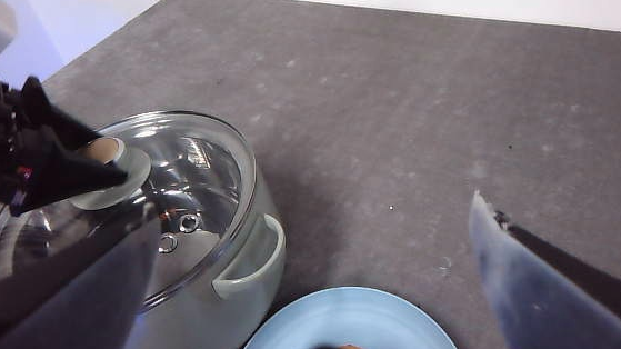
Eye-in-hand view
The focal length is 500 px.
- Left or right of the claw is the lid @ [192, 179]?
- left
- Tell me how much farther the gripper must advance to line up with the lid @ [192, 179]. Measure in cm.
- 36.5 cm
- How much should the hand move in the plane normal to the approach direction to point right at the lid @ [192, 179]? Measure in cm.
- 13.3 cm to the left, then 18.1 cm down
